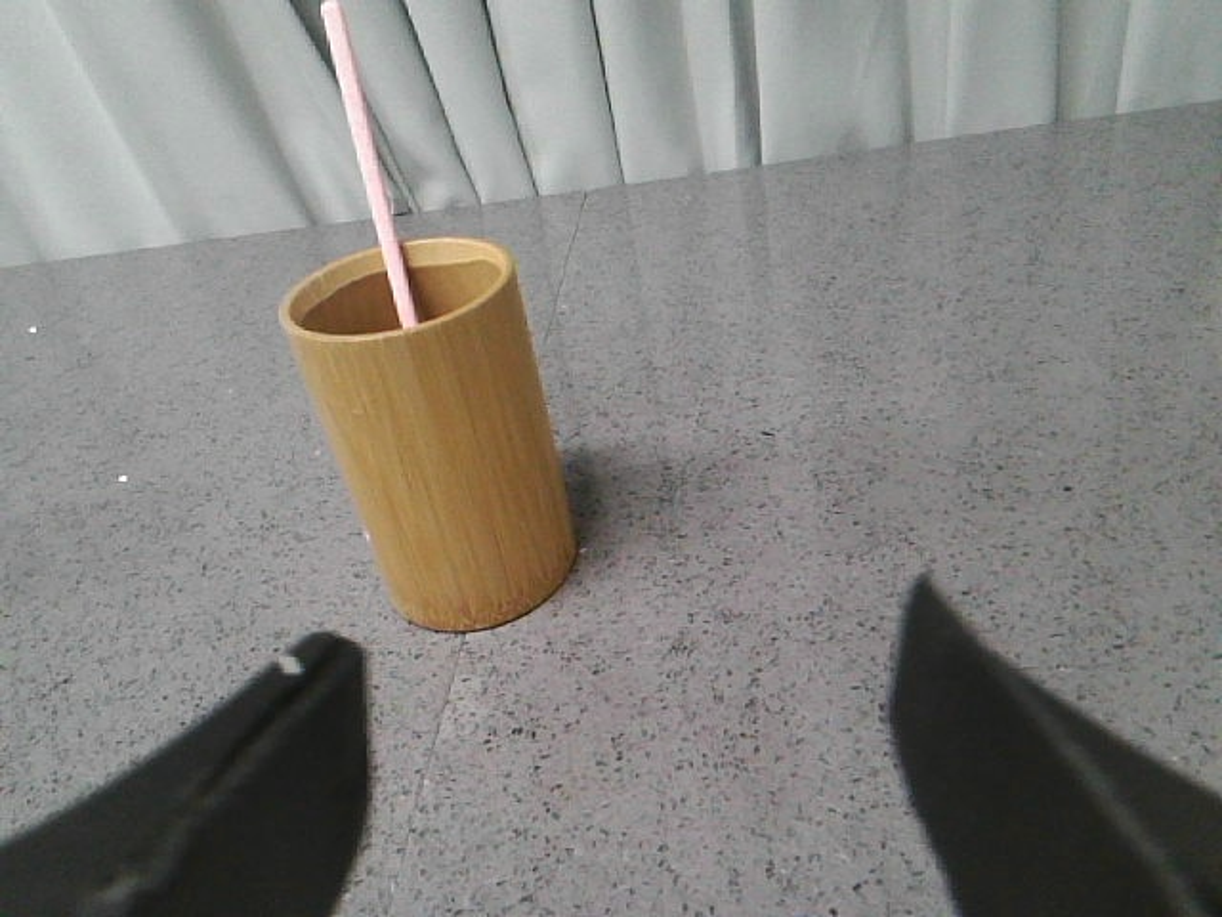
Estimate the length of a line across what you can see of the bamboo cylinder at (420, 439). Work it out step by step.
Actual span ≈ 7.5 cm
Edges: (336, 459), (544, 411)
Span in pixels = √((544 - 336)² + (459 - 411)²) = 213 px
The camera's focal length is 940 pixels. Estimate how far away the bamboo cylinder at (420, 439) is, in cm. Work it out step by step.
Distance from the camera = focal length · actual span / span in pixels = 940 · 7.5 / 213 = 33.1 cm
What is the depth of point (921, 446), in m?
0.42
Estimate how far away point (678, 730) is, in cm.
31.3
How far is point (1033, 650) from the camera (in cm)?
31.6
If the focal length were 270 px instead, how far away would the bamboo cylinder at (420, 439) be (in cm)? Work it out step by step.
Distance from the camera = focal length · actual span / span in pixels = 270 · 7.5 / 213 = 9.5 cm
